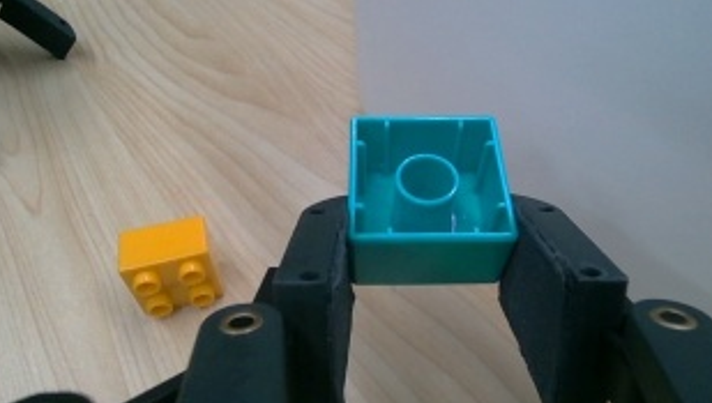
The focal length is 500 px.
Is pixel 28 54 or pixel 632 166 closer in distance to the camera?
pixel 632 166

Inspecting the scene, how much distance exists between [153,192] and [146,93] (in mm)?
84

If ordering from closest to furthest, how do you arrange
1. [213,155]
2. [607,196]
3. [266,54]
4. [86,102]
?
[607,196] < [213,155] < [86,102] < [266,54]

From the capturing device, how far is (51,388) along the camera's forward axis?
187 mm

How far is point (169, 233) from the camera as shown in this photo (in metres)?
0.20

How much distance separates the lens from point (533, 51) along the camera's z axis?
0.14 metres

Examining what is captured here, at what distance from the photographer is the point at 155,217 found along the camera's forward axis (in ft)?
0.79

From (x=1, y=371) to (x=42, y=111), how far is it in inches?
6.26

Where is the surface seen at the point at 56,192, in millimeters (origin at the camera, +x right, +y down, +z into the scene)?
(-145, -4, 251)

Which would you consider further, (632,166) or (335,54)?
(335,54)

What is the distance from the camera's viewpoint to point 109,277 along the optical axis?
8.58 inches

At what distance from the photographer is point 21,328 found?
20.3 cm

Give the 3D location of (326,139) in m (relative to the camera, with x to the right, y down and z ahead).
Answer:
(-0.016, -0.034, 0.276)

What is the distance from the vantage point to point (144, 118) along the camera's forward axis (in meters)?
0.29

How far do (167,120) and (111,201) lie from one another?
0.06 metres

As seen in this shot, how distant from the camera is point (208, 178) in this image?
0.26 metres

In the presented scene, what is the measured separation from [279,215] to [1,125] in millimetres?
172
